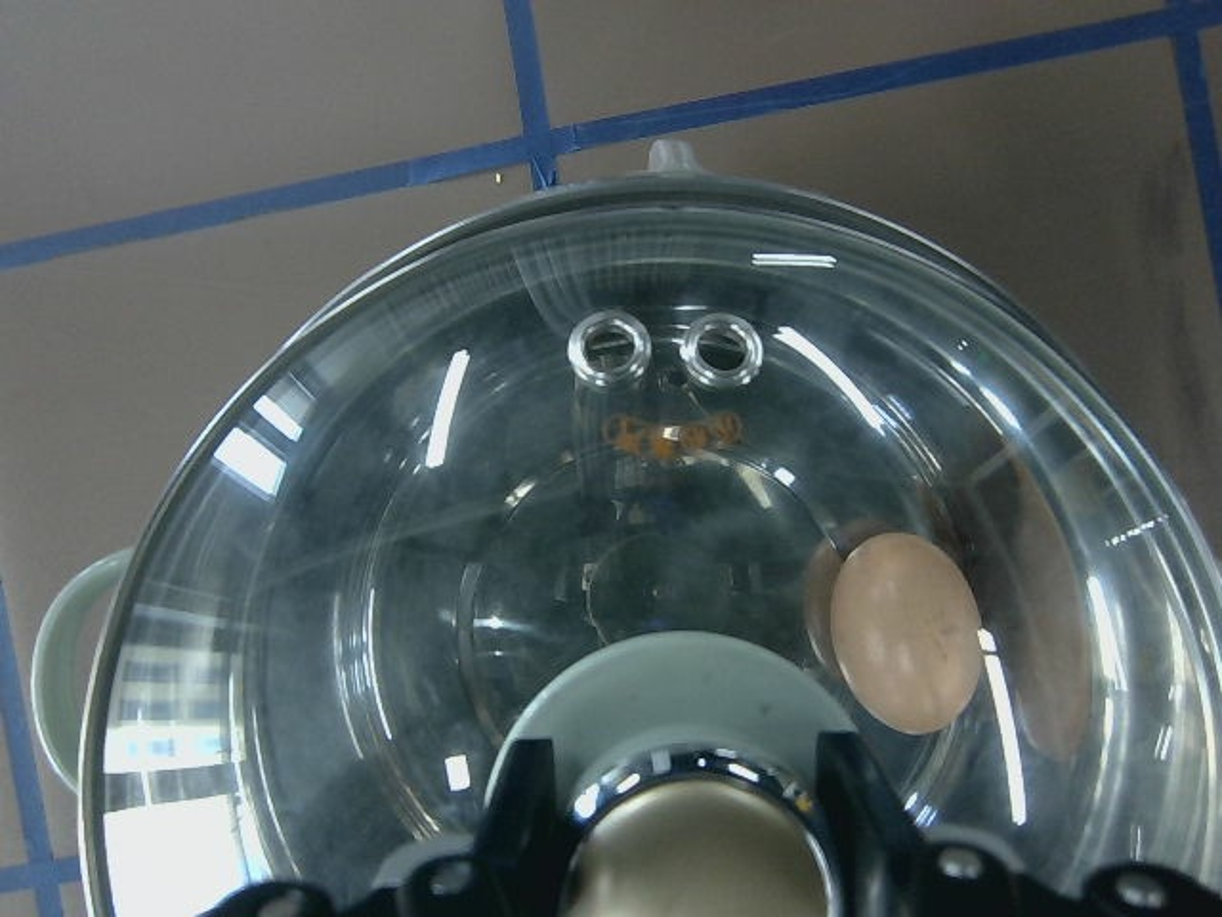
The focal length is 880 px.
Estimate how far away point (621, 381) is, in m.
0.23
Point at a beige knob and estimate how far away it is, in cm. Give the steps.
Position in the image: (692, 849)
Opposite edges: (579, 847), (812, 847)
Size in pixels = 812 − 579 = 233 px
Real size ≈ 3.4 cm
Depth = focal length × real size / size in pixels = 880 × 3.4 / 233 = 12.8 cm
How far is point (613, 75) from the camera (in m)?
0.33
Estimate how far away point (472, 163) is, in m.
0.33
